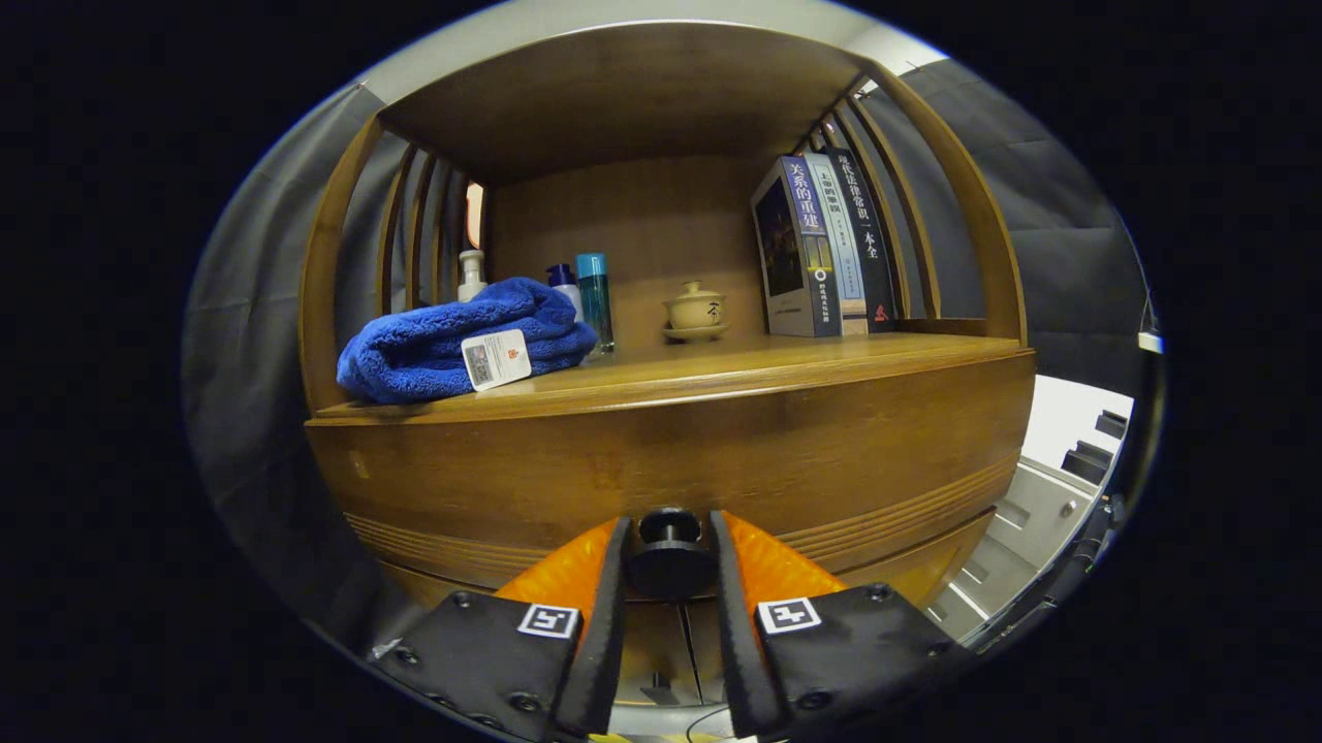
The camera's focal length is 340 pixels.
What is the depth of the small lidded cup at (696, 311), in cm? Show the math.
Physical size ≈ 7.2 cm
Endpoints: (666, 314), (722, 309)
Apparent size = √((722 - 666)² + (314 - 309)²) = 56 px
Distance = focal length · physical size / apparent size = 340 · 7.2 / 56 = 43.7 cm
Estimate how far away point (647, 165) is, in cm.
46.0
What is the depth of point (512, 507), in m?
0.156
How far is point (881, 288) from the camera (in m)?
0.311
